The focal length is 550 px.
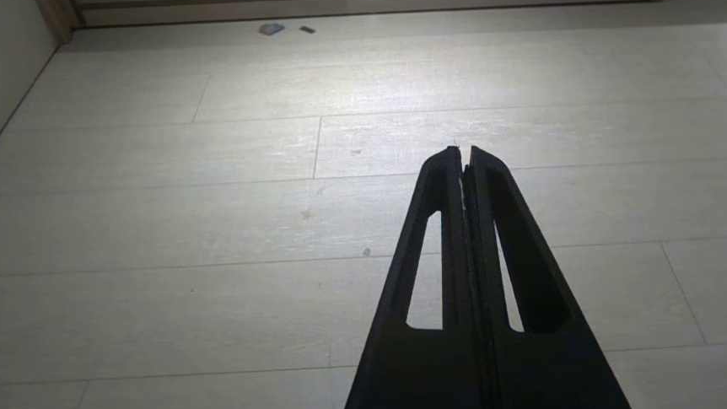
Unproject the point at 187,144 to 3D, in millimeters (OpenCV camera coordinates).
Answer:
(-364, -127, 1184)

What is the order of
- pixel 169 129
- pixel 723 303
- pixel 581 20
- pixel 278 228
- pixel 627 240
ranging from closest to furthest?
pixel 723 303 → pixel 627 240 → pixel 278 228 → pixel 169 129 → pixel 581 20

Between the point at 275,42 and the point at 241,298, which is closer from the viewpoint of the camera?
the point at 241,298

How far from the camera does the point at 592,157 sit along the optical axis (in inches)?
41.31

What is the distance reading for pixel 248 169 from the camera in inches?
43.99

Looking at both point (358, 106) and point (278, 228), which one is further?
point (358, 106)

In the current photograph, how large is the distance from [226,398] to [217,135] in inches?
23.27

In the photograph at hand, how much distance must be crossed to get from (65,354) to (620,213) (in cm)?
93.6

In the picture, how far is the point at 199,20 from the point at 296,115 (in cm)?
52.9

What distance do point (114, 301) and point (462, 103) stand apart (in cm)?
78.1

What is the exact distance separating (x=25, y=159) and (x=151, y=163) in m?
0.273

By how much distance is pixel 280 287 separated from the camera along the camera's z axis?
0.917m

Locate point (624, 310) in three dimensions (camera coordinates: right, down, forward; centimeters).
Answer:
(40.5, 16.4, 81.8)

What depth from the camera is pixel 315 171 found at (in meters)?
1.096

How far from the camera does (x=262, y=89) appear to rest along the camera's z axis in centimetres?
130.0

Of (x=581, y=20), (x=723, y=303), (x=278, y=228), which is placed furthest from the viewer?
(x=581, y=20)

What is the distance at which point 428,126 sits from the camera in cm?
115.4

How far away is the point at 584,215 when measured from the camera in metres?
0.952

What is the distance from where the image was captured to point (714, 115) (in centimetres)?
110.0

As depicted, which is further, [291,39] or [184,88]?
[291,39]

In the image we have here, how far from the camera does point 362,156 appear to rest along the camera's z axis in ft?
3.644

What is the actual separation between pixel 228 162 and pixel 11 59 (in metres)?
0.623

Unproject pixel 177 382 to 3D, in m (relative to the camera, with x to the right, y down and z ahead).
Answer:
(-0.265, 0.256, 0.825)
